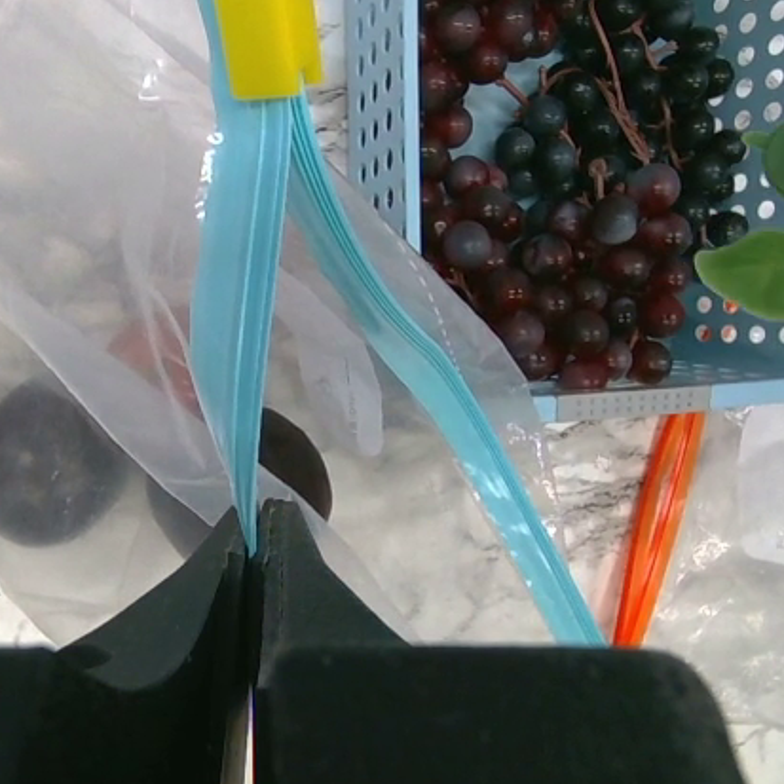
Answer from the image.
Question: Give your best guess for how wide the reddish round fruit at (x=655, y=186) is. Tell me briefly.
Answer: Roughly 19 mm.

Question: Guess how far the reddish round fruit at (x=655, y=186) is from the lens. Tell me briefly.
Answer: I'd say 308 mm.

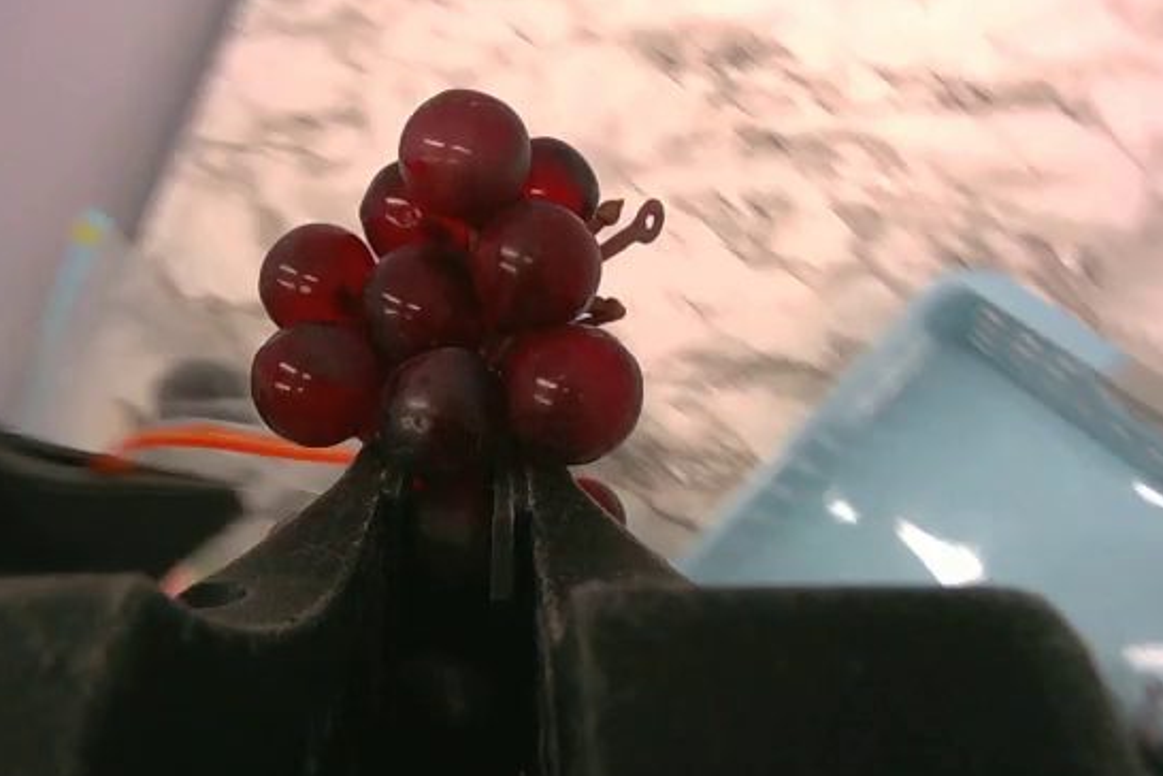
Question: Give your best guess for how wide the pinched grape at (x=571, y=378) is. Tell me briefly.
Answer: Roughly 20 mm.

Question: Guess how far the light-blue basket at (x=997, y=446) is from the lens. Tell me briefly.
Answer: I'd say 372 mm.

